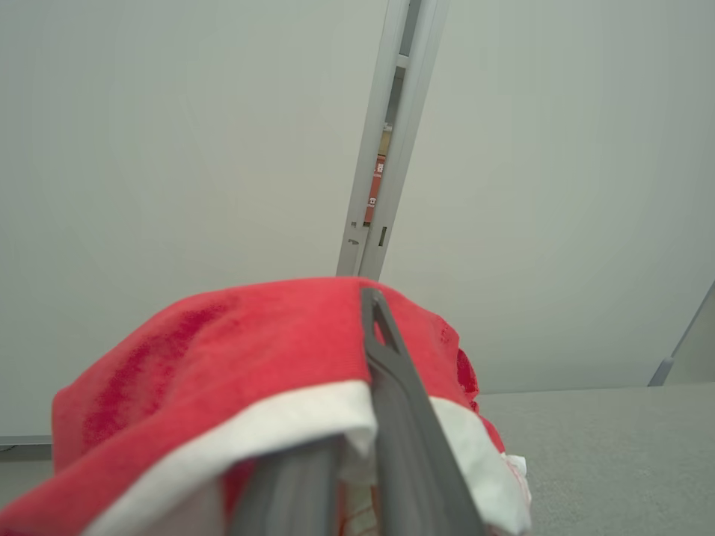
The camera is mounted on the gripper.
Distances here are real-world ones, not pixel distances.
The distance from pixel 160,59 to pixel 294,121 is 0.18 m.
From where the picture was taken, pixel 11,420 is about 0.55 m away.
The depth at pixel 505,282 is 0.74 m.
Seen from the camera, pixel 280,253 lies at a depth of 0.59 m.
